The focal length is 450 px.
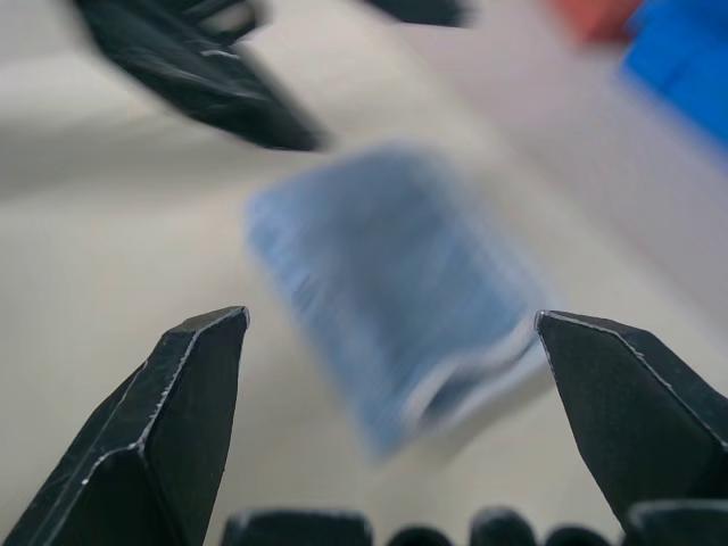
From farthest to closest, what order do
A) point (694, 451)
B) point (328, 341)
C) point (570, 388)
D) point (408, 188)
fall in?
point (408, 188) → point (328, 341) → point (570, 388) → point (694, 451)

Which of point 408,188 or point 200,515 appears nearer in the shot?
point 200,515

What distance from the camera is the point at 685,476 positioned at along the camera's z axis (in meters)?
0.06

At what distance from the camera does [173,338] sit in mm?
74

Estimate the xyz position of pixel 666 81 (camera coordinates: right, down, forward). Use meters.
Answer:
(0.268, -0.167, 0.390)

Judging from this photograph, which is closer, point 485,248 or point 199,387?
point 199,387

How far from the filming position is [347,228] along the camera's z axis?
0.906 ft

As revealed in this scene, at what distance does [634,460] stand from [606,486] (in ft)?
0.03

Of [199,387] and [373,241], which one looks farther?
[373,241]

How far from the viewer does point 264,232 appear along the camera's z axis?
0.874ft

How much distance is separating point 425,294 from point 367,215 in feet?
0.20

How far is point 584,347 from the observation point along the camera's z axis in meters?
0.09

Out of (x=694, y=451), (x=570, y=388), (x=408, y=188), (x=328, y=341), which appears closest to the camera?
(x=694, y=451)

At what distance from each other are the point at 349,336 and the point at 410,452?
65 mm

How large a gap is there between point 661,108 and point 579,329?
421mm

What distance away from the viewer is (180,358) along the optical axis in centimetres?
6.9

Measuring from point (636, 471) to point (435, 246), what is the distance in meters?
0.21

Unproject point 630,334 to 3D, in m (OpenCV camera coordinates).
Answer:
(0.046, 0.011, 0.075)

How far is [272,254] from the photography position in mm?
260

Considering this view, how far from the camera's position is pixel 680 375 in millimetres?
66

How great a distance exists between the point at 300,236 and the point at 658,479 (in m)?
0.22

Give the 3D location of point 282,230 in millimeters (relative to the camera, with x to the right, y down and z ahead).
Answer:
(-45, -25, 269)

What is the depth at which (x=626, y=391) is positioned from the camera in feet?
0.24
